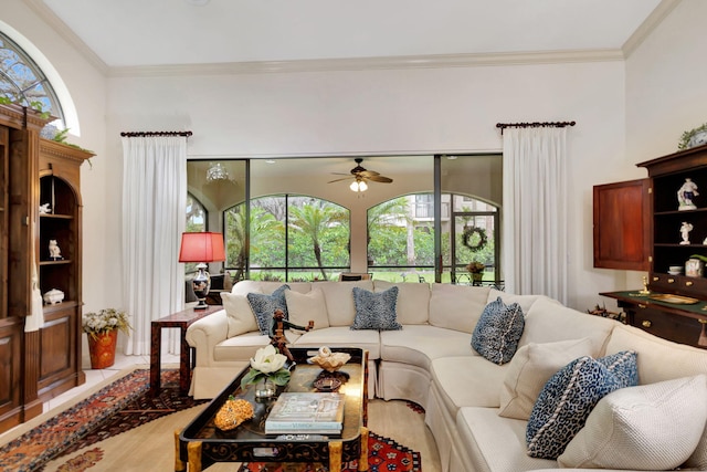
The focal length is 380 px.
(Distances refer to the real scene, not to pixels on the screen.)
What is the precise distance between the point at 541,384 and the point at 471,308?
1879mm

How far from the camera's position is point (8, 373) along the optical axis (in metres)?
2.64

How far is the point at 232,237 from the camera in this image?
15.6 feet

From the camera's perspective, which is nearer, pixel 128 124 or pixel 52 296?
pixel 52 296

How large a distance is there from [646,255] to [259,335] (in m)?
3.30

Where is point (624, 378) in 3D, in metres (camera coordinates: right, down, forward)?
(1.01, 0.53, 1.43)

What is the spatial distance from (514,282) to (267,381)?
2.93 meters

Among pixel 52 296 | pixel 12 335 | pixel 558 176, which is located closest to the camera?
pixel 12 335

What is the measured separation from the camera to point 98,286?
4.24 m

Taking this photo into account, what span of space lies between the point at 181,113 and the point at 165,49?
2.18ft

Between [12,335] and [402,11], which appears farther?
[402,11]

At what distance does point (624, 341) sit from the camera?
1.71 metres

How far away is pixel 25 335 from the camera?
2.77 metres

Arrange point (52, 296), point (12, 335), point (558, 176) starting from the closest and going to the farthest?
point (12, 335), point (52, 296), point (558, 176)

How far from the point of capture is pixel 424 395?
2.88 m

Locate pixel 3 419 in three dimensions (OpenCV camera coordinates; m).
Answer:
(-2.32, 1.22, 2.55)

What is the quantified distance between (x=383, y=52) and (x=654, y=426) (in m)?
3.86

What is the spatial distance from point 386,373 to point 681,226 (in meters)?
2.65

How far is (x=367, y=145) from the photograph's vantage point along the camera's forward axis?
421cm

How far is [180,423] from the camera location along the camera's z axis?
2.67 meters

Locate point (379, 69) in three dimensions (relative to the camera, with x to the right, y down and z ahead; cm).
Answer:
(28, -182, 419)

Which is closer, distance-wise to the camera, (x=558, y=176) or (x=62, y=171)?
(x=62, y=171)

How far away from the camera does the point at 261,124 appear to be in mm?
4285
